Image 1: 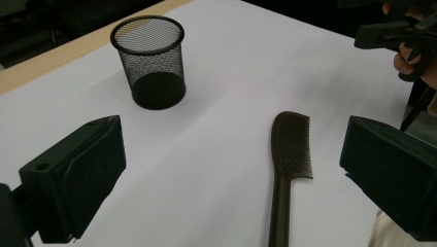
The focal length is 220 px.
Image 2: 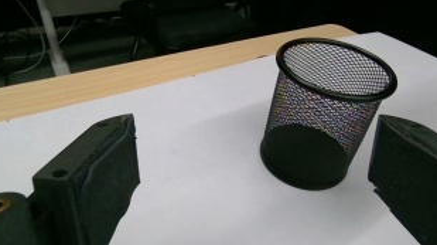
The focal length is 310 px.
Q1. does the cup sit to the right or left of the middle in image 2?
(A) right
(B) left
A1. A

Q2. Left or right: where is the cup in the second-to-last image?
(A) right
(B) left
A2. B

